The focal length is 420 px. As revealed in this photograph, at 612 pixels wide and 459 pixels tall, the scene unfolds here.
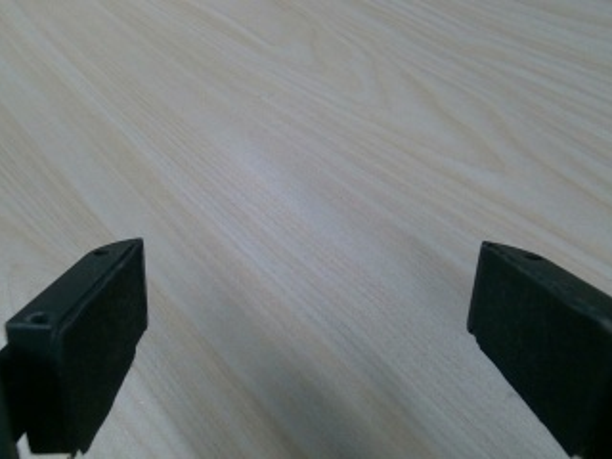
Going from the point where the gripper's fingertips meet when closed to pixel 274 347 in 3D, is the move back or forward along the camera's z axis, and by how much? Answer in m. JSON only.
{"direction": "forward", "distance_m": 0.026}

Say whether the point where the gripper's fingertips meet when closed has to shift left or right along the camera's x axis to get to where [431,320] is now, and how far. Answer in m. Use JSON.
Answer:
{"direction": "right", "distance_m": 0.044}

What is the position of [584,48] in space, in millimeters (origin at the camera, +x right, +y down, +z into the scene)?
(133, -87, 213)

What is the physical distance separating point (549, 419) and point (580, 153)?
0.454 ft

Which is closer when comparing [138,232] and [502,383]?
[502,383]

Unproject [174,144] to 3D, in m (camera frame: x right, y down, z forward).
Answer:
(-0.059, -0.038, 0.182)

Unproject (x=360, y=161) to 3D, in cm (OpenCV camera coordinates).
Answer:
(2.2, -2.9, 17.7)

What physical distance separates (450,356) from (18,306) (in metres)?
0.153

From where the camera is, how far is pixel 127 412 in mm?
127

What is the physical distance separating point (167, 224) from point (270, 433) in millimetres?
86

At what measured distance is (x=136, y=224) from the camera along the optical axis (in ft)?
0.529

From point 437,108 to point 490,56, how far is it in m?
0.046

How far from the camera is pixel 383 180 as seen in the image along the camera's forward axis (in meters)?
0.173

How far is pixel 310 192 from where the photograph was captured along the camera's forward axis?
169 mm

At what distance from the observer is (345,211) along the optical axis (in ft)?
0.542

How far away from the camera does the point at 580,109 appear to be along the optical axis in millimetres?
192

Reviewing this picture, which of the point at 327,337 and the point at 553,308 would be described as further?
the point at 327,337

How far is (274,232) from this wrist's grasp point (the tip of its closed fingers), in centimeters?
4.9

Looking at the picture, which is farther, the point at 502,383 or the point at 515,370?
the point at 502,383

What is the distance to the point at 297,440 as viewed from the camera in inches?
4.91

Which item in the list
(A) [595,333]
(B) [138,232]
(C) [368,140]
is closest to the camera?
(A) [595,333]

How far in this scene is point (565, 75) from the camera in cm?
20.3

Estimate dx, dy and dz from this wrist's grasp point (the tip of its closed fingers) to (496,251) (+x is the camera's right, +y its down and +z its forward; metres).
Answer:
(0.042, -0.002, -0.021)

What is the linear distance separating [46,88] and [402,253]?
0.192 metres

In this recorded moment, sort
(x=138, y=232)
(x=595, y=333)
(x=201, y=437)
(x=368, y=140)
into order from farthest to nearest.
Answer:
(x=368, y=140), (x=138, y=232), (x=201, y=437), (x=595, y=333)

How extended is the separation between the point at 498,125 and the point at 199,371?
159 mm

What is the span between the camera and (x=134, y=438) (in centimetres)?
12.3
